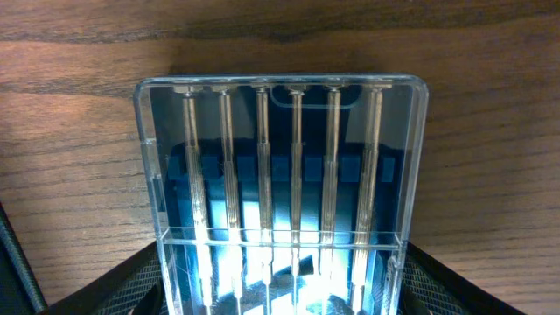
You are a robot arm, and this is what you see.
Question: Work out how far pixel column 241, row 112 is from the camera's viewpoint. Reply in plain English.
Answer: Around 7.5 cm.

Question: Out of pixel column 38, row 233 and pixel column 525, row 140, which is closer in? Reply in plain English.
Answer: That would be pixel column 525, row 140.

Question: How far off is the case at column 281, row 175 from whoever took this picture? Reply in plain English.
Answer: About 7.8 cm from the camera.

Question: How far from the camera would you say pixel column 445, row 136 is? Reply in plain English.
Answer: The camera is 8.4 cm from pixel column 445, row 136.

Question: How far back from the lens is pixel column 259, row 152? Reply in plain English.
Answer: That's 7.7 cm.

